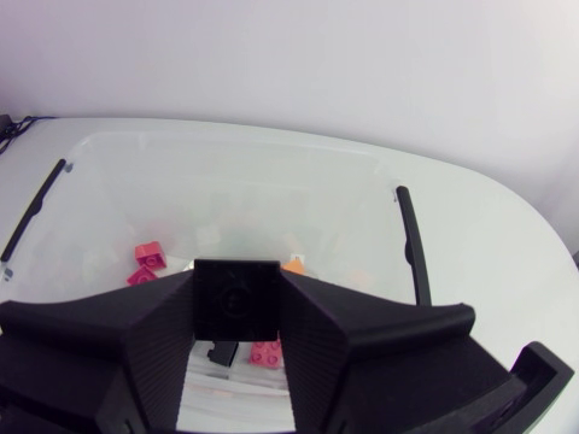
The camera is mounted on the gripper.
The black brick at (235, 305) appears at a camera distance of 0.097 meters.
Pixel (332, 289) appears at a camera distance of 0.073 meters.
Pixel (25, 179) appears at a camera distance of 0.374 meters.
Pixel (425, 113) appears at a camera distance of 0.449 meters.
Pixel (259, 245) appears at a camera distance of 0.297 meters.
